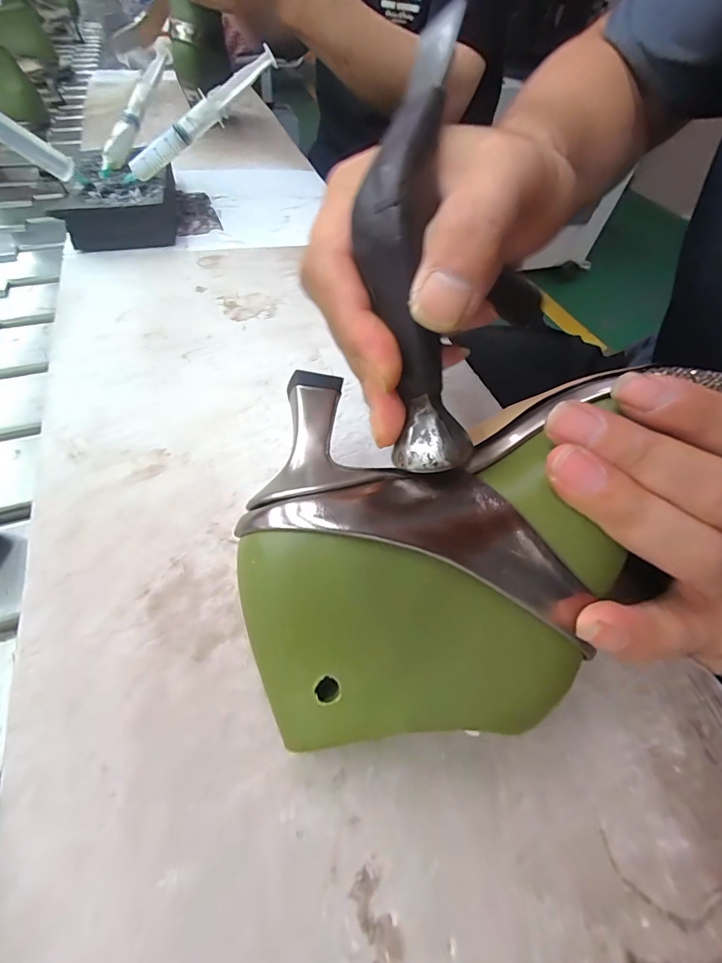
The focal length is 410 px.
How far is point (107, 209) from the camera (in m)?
0.317
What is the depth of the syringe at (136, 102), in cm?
36.7
